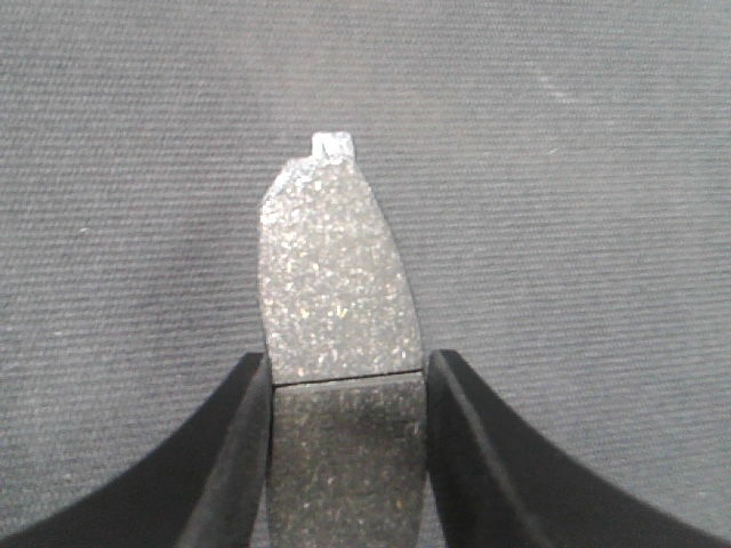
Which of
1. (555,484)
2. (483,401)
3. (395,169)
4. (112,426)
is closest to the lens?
(555,484)

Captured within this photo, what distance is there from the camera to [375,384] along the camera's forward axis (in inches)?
4.43

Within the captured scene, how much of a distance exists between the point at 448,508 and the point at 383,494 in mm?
14

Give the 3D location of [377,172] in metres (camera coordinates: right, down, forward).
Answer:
(0.008, -0.025, 0.182)

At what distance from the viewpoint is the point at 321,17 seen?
0.18m

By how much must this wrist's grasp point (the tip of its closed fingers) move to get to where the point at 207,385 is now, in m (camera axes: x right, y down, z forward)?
(-0.042, 0.009, 0.044)

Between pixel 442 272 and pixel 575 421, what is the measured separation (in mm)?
66

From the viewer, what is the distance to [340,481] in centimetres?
11.1

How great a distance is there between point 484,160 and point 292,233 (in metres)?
0.09

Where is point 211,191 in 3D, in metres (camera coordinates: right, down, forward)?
(-0.042, -0.018, 0.170)

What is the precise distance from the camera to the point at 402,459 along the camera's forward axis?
111mm

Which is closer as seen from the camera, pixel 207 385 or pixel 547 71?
pixel 207 385

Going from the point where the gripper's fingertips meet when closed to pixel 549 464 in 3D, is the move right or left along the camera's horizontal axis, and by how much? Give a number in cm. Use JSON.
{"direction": "right", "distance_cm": 2.7}

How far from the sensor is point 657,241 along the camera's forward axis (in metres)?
0.20

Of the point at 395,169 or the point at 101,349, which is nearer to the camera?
the point at 101,349

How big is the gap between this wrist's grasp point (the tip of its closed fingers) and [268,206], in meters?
0.04

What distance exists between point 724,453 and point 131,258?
0.690 ft

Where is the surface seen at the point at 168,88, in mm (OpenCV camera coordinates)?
(-55, -49, 170)

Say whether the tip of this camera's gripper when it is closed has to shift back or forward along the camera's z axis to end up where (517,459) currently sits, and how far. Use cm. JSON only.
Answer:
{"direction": "back", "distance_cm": 4.2}

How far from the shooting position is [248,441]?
0.09m

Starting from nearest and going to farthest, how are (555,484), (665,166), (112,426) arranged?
(555,484)
(112,426)
(665,166)

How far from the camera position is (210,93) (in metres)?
0.17

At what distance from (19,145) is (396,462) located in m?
0.13

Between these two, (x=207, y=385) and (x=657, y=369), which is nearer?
(x=207, y=385)

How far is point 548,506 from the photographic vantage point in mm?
66

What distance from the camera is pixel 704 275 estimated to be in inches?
8.03

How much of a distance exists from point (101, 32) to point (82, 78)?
1.5cm
